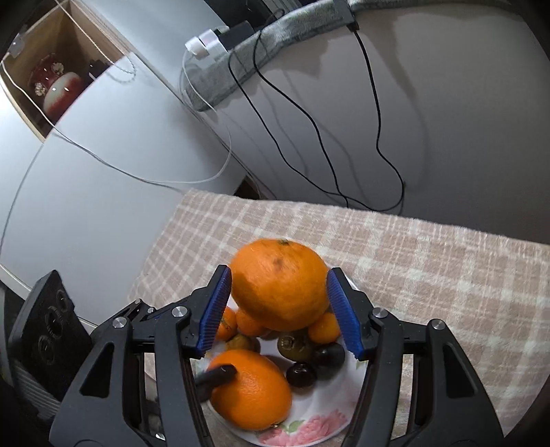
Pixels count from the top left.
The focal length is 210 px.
Depth reading at the checked cloth at 430,261? Say it as you would aloud.
Answer: Five inches
Depth reading at the spot at pixel 140,126? Say it as you would aloud.
Answer: Fifteen inches
Depth reading at the spot at pixel 323,52? Say it as you would aloud.
Answer: Eight inches
Depth reading at the spot at pixel 216,60? Say it as you would aloud.
Answer: Twelve inches
Depth reading at the spot at pixel 354,361? Say it as you would aloud.
Answer: Four inches
Depth reading at the spot at pixel 423,252? Say it as you would aloud.
Answer: Six inches
